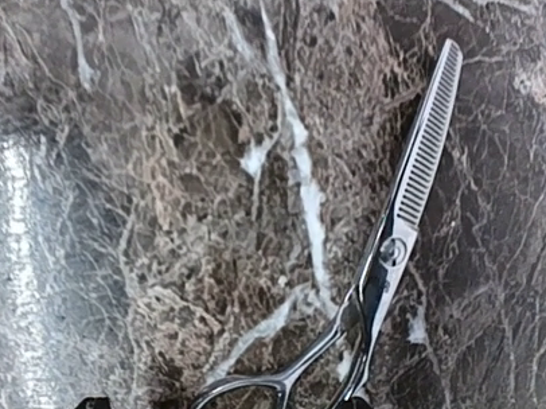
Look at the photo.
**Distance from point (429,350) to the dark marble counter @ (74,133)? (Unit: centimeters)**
12.5 centimetres

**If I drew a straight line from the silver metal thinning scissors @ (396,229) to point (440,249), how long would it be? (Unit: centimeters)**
1.7 centimetres

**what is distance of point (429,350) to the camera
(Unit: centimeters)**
13.4 centimetres

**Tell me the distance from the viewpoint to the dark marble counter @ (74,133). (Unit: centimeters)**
12.1 centimetres

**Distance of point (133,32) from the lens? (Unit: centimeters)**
12.6 centimetres

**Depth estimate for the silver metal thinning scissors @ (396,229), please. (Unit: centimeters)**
13.5 centimetres

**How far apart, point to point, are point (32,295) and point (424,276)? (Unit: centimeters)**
11.5 centimetres

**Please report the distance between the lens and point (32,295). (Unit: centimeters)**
11.6 centimetres

